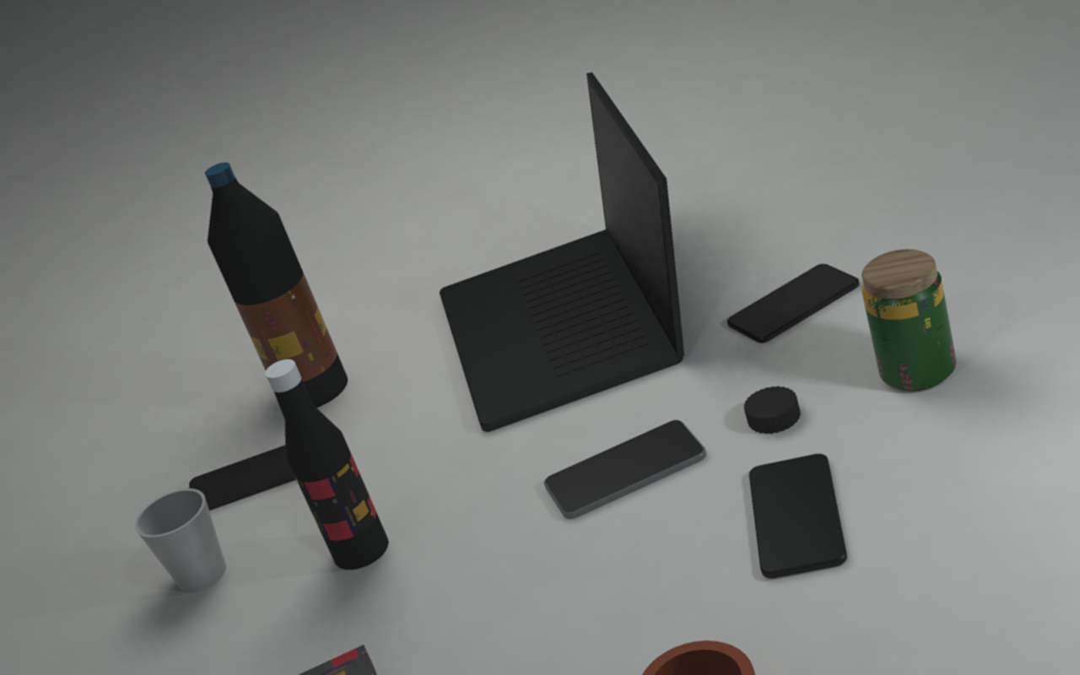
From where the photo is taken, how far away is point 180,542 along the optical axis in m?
1.586

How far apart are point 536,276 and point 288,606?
59.0 cm

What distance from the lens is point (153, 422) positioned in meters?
1.963

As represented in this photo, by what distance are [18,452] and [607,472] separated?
84.4cm

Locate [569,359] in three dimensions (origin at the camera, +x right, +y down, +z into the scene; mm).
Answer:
(33, 25, 1781)

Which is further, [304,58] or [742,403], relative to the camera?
[304,58]

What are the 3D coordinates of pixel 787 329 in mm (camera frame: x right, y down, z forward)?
(274, -9, 1724)

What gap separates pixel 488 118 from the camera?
2.486 m

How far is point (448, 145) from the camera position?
2441mm

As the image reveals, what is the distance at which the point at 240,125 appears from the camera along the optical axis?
2.791 m

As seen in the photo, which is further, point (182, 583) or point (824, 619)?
point (182, 583)

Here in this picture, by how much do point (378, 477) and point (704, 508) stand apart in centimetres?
39.5

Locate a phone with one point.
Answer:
[623,468]

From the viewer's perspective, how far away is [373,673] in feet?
4.584

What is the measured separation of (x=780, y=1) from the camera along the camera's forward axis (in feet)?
8.370

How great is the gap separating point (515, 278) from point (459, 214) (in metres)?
0.267

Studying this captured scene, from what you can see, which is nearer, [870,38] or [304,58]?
[870,38]

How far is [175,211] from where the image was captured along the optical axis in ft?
8.322
